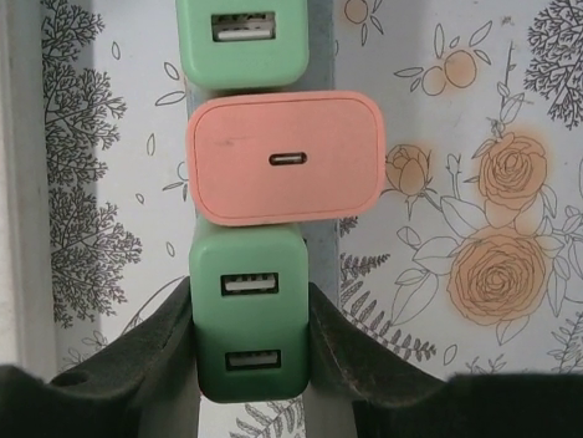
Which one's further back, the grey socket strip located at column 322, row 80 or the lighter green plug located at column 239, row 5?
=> the grey socket strip
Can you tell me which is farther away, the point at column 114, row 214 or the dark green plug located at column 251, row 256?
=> the point at column 114, row 214
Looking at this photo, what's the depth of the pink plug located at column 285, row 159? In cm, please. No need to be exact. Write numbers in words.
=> eleven centimetres
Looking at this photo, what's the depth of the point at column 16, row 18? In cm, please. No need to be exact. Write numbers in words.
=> fourteen centimetres
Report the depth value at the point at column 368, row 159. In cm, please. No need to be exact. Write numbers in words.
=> eleven centimetres
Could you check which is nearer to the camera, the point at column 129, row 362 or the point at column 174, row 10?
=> the point at column 129, row 362
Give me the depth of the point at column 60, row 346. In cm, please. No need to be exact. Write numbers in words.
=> eighteen centimetres
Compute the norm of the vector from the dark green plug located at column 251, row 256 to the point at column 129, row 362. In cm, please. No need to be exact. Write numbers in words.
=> four centimetres
